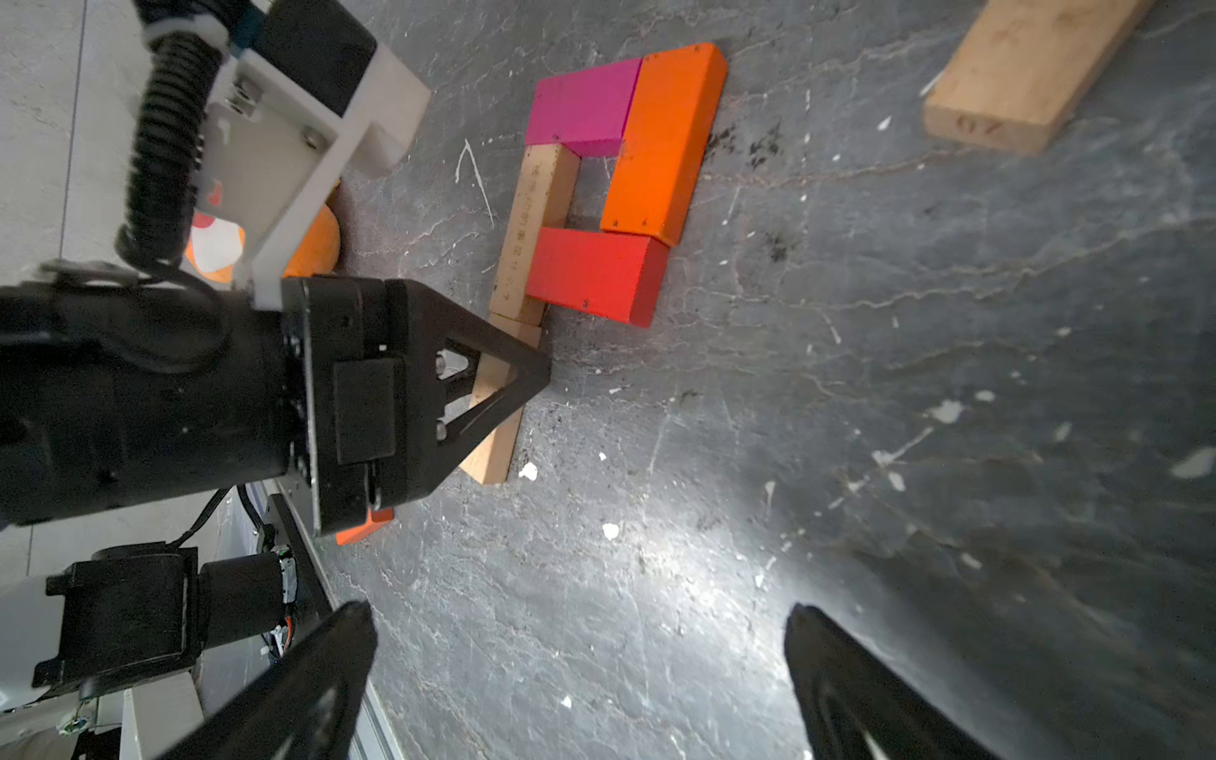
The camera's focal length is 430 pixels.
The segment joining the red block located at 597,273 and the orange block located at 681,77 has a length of 7 cm.
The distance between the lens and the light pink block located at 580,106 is 18 cm.
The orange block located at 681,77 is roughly 3 cm across.
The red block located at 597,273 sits 17 cm from the camera.
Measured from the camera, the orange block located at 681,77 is 15 cm away.
